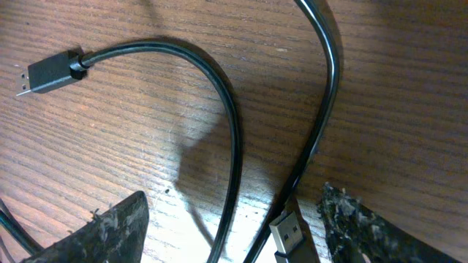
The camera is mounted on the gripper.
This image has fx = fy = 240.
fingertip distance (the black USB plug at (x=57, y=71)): 10.6 centimetres.
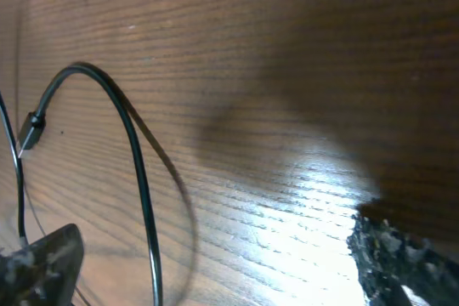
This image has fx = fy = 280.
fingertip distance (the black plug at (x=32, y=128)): 17.4 centimetres.
